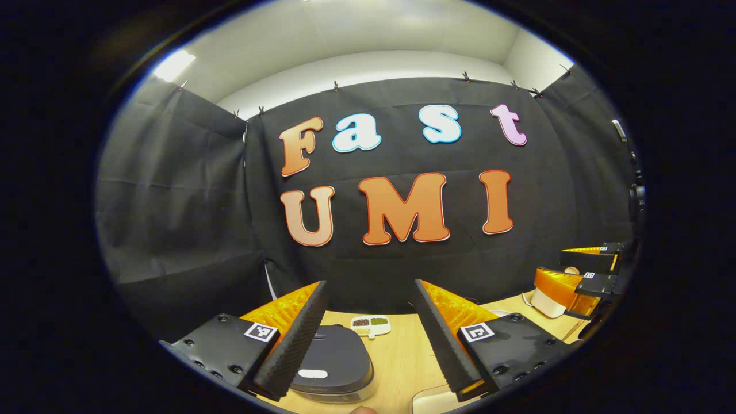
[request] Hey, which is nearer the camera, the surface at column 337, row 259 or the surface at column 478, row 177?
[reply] The surface at column 478, row 177.
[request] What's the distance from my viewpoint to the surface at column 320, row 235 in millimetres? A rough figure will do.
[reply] 850mm.
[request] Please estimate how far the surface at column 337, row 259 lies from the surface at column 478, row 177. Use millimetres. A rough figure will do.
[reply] 752mm.
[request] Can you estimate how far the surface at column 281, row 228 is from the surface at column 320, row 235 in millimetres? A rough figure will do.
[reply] 316mm.
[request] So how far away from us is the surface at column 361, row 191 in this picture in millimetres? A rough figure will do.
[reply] 774mm.
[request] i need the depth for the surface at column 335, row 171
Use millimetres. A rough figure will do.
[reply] 825mm.
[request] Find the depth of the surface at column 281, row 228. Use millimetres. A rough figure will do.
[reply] 992mm.
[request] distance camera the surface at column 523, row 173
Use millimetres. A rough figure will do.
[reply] 561mm.
